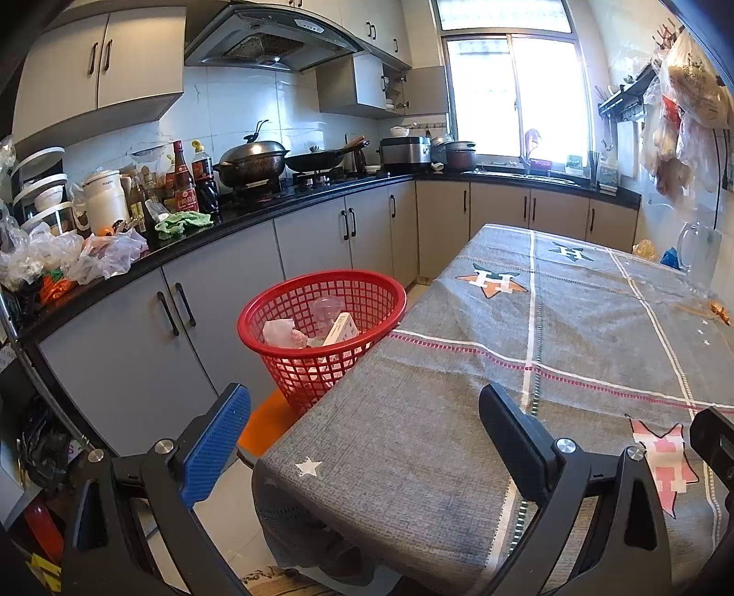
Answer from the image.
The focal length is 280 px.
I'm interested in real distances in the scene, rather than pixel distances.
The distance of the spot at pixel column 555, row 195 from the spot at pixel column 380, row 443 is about 166 cm.
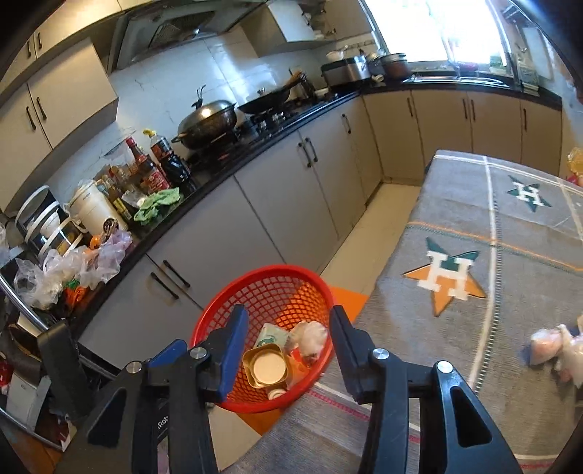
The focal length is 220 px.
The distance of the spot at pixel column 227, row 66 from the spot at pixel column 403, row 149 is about 134 cm.
